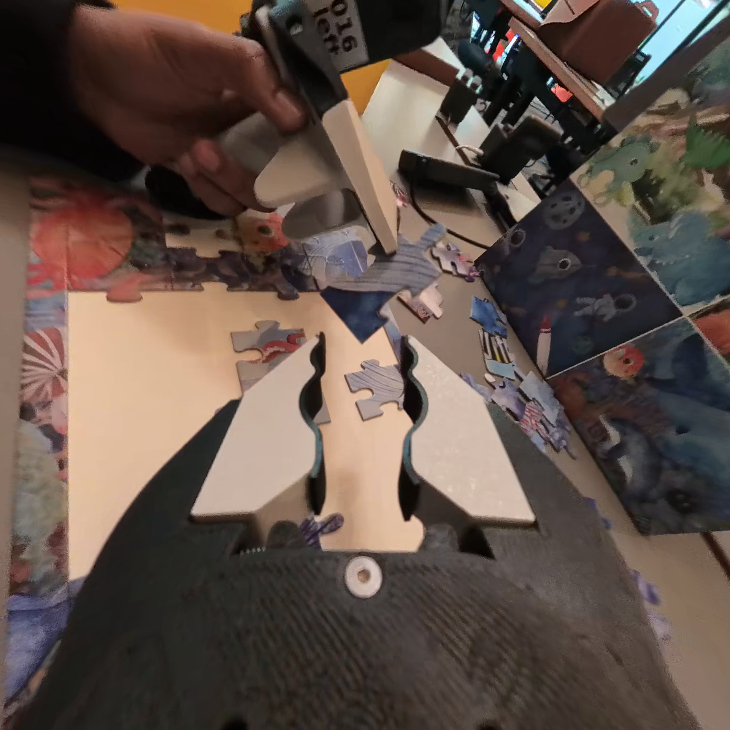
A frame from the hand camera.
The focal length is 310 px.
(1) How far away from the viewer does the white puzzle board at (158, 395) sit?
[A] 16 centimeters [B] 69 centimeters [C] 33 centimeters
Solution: A
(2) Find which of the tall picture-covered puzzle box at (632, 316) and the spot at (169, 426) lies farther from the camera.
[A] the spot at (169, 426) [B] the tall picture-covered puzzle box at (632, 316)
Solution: B
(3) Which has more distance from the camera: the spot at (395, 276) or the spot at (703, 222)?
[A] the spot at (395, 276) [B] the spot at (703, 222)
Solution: B
